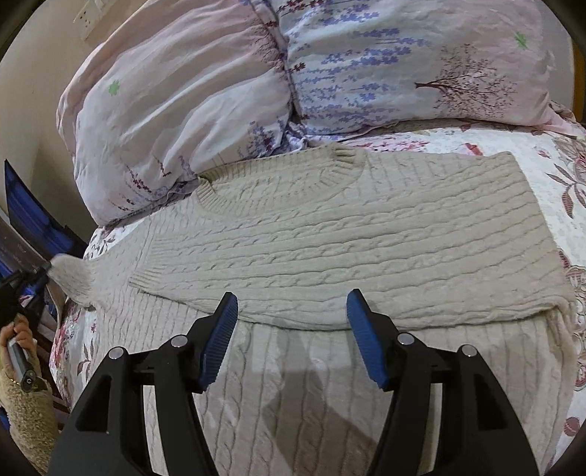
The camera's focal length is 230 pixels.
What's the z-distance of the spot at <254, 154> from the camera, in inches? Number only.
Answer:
10.2
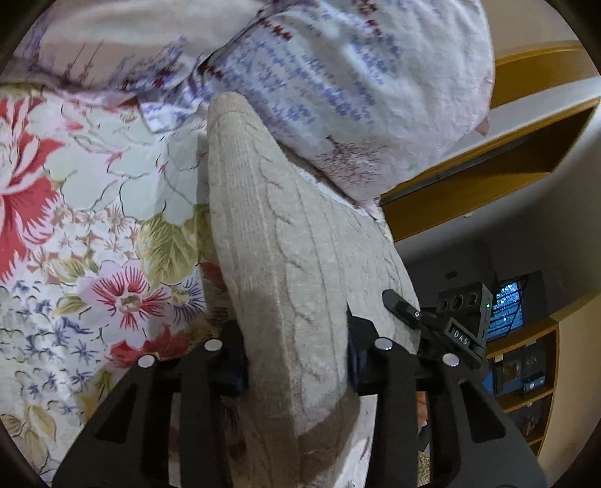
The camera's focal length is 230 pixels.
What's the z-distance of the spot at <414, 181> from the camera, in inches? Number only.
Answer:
26.9
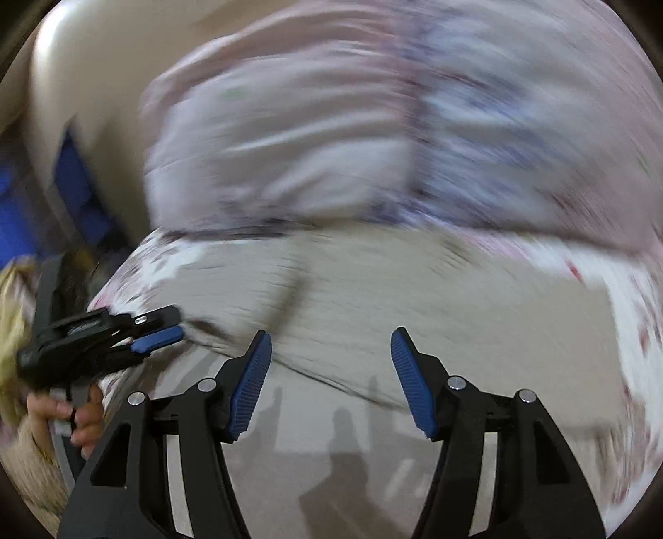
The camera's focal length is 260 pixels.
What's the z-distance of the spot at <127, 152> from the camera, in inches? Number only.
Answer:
21.6
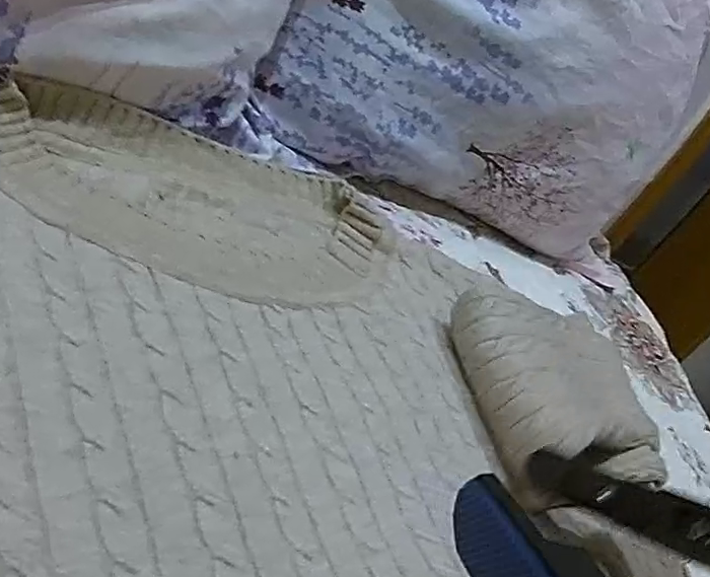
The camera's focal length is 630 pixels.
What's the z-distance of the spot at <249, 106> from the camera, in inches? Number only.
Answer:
12.7
